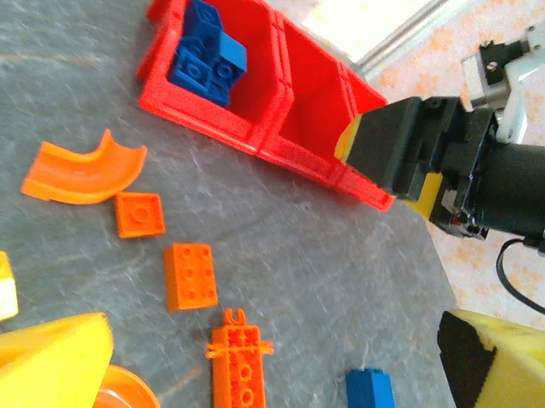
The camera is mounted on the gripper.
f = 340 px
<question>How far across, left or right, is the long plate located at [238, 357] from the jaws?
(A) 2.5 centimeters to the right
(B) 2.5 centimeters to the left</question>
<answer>B</answer>
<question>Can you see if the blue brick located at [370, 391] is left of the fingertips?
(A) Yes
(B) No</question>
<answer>B</answer>
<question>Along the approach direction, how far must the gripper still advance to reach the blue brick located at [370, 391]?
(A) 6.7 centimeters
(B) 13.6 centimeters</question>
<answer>B</answer>
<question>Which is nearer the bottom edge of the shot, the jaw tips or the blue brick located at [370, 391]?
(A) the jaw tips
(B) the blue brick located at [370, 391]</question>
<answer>B</answer>
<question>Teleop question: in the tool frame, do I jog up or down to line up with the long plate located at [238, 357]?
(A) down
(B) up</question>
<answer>A</answer>
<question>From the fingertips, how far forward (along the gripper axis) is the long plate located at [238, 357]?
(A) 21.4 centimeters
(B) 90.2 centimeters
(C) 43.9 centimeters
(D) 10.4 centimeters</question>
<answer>D</answer>
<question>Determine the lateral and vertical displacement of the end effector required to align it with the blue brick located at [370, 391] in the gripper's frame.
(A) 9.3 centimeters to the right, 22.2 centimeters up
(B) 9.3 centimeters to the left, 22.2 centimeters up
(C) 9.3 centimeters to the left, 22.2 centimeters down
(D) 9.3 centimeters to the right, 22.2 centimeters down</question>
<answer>D</answer>
